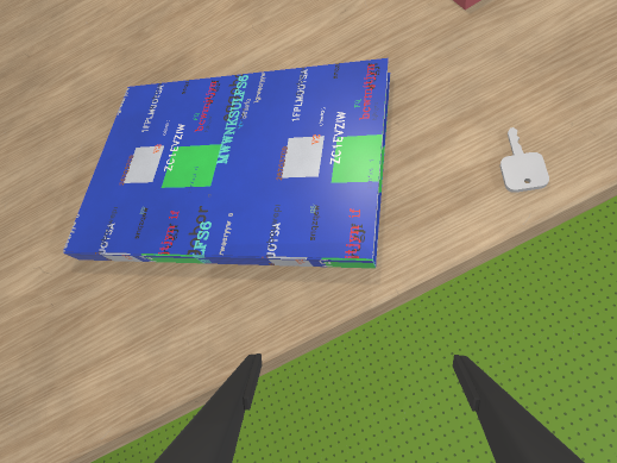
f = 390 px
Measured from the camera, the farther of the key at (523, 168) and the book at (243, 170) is the book.
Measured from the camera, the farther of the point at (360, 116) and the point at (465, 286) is the point at (465, 286).
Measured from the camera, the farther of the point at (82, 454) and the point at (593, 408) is the point at (593, 408).
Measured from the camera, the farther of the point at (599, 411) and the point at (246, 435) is the point at (246, 435).
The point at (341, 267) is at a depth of 26.2 centimetres.
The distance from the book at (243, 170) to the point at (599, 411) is 94.2 centimetres.
